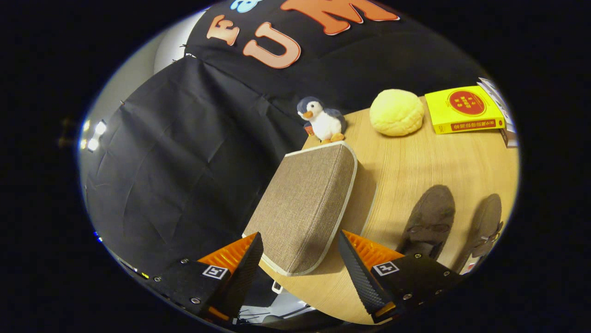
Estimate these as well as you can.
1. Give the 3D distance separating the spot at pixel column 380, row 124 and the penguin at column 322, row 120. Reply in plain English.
roughly 235 millimetres
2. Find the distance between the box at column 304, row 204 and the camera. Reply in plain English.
I'd say 228 millimetres.
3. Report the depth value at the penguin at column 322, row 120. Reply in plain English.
It's 528 millimetres away.
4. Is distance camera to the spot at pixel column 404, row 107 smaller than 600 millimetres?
Yes
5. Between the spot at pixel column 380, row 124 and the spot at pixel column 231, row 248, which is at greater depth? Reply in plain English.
I think the spot at pixel column 380, row 124.
